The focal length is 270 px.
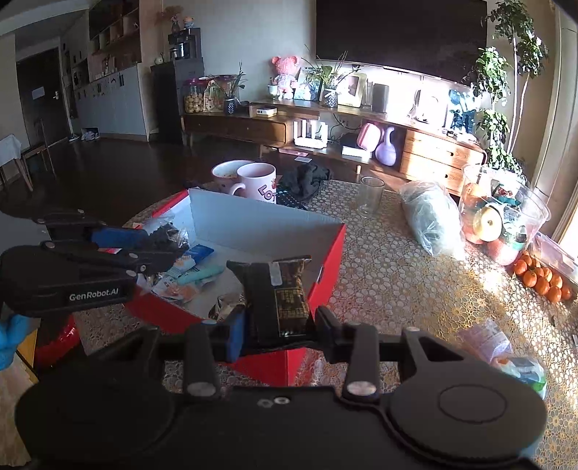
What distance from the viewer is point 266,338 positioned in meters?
0.124

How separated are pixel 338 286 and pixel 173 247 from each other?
0.913 ft

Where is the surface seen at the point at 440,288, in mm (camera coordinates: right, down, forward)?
(260, 88, 409)

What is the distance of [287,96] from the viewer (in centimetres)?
196.6

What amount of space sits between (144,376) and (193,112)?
8.565 feet

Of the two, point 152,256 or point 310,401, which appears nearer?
point 310,401

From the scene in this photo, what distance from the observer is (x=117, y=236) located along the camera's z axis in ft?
0.644

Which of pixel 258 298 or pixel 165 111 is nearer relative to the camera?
pixel 258 298

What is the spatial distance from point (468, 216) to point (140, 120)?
3.234m

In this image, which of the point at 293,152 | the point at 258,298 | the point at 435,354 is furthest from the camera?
the point at 293,152

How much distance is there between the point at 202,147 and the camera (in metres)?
2.428

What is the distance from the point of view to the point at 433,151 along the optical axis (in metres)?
1.403

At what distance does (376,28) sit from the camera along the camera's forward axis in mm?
1344

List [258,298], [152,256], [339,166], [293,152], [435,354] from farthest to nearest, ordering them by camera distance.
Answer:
[293,152] > [339,166] > [152,256] > [258,298] > [435,354]

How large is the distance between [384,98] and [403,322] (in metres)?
1.709

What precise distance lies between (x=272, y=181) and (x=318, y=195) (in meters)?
0.154

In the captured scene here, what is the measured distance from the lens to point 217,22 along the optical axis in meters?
1.880

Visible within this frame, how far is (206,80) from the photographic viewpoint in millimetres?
2076

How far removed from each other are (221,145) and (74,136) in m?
3.589

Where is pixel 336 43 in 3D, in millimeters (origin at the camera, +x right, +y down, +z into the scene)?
(337, -1346, 1543)

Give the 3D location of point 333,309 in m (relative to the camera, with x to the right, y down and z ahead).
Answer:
(0.065, 0.107, 0.379)

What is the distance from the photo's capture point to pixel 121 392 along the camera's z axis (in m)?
0.047
